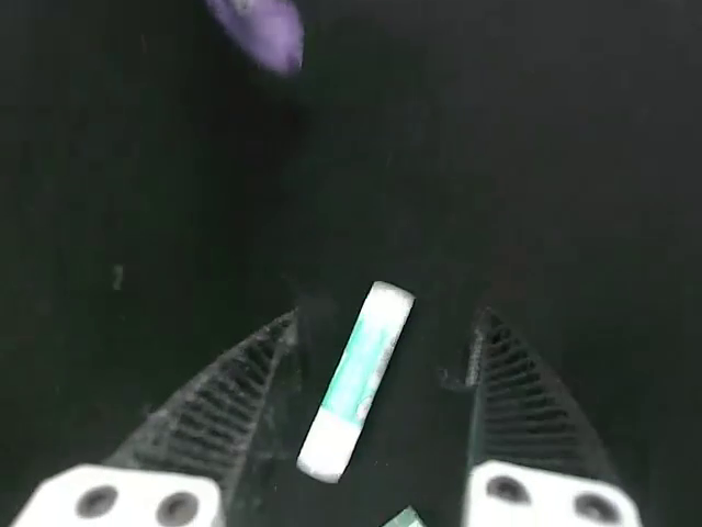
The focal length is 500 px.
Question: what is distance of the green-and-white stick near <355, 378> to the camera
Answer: 8.8 inches

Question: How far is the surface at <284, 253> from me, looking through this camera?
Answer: 9.2 inches

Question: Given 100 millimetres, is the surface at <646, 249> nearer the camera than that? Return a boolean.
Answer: false

